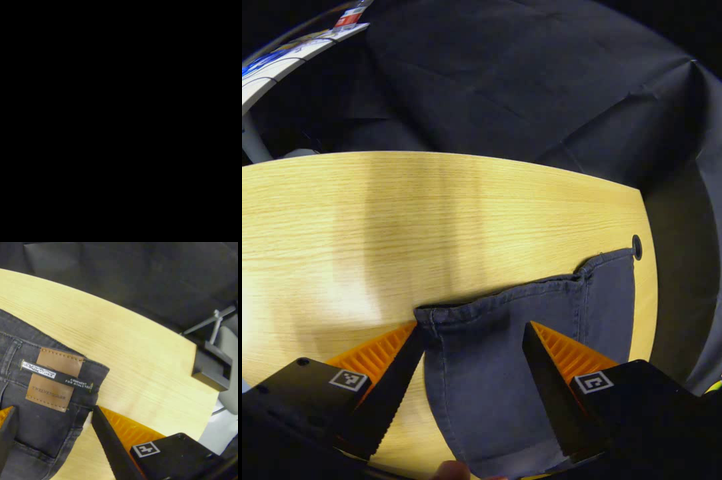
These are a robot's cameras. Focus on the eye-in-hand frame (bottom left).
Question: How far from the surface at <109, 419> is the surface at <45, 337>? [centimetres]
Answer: 11.7 cm

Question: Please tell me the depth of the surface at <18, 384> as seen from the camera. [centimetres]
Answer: 13.2 cm

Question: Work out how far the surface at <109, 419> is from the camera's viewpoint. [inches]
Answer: 5.1 in

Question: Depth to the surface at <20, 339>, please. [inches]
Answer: 5.7 in

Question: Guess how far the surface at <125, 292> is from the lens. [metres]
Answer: 0.889 m

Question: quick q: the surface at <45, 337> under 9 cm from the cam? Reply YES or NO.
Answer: NO

